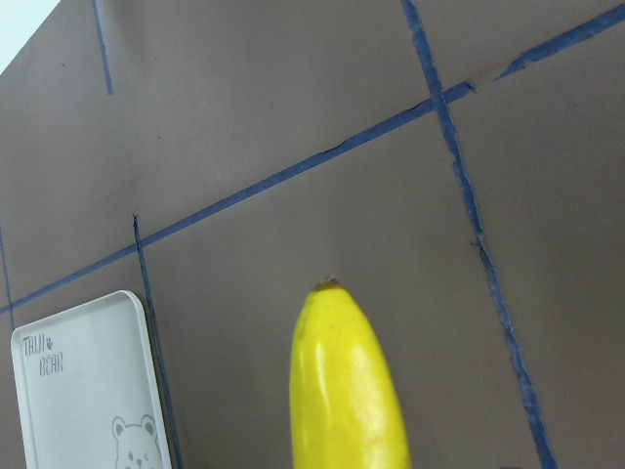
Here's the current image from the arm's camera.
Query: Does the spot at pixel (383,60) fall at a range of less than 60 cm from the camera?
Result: yes
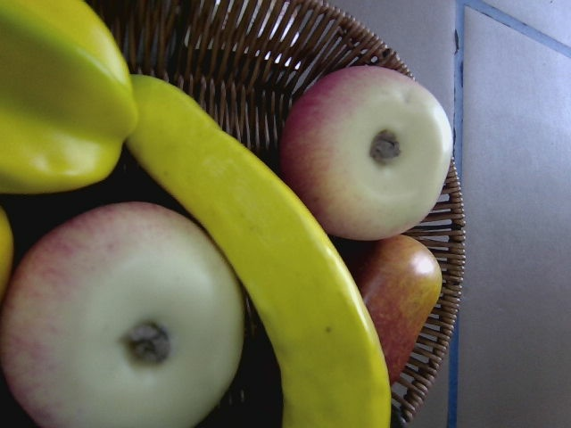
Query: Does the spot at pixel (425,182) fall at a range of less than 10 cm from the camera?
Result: no
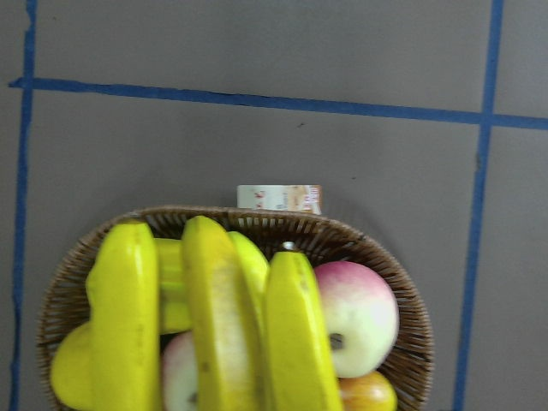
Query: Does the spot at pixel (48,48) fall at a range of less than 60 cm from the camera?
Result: yes
